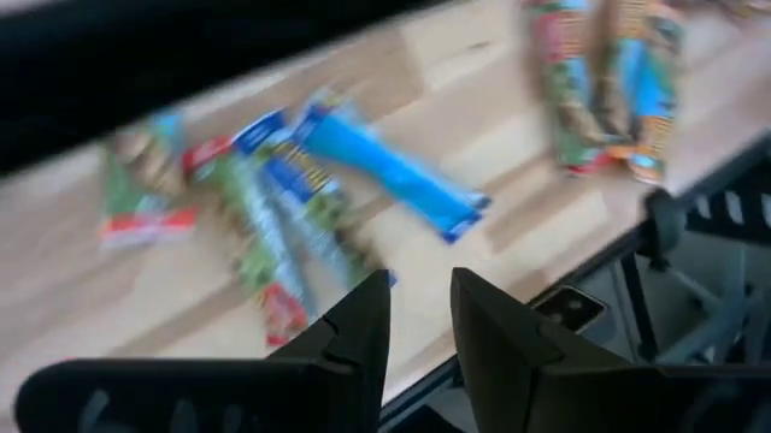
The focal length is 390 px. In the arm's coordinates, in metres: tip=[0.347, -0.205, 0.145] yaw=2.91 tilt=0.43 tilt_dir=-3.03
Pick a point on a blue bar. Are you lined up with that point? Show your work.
Blue bar: at (392, 168)
Where the gripper would land: (315, 209)
Gap right in the image ≈ 0.049 m
Gap up in the image ≈ 0.022 m
Image right, in the arm's axes = (cos(yaw), sin(yaw)) = (cos(2.91), sin(2.91)) = (-0.973, 0.230)
Image up, in the arm's axes = (-sin(yaw), cos(yaw)) = (-0.230, -0.973)
Move = gap right · image right + gap up · image up = 0.049 · (-0.973, 0.230) + 0.022 · (-0.230, -0.973) = (-0.053, -0.010) m
Target = tip + move = (0.347, -0.205) + (-0.053, -0.010) = (0.294, -0.215) m
Length of the move = √((-0.053)² + (-0.010)²) = 0.054 m
Lined up (within 0.02 m)? 0.054 ≥ 0.02, so no
